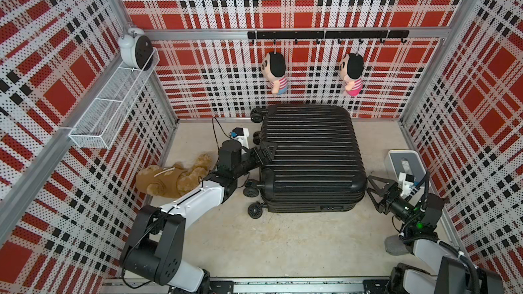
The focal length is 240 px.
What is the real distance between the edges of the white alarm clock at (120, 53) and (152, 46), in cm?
11.9
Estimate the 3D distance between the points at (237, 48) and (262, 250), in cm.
77.6
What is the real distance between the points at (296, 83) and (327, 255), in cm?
73.4
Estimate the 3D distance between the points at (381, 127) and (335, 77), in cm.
36.0
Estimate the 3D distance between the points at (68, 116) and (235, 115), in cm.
72.1
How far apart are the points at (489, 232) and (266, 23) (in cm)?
103.6
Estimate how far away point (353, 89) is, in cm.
101.0
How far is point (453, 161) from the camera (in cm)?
93.8
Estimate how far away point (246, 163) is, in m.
0.760
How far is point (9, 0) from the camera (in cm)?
51.9
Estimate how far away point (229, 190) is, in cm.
67.2
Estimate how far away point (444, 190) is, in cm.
99.3
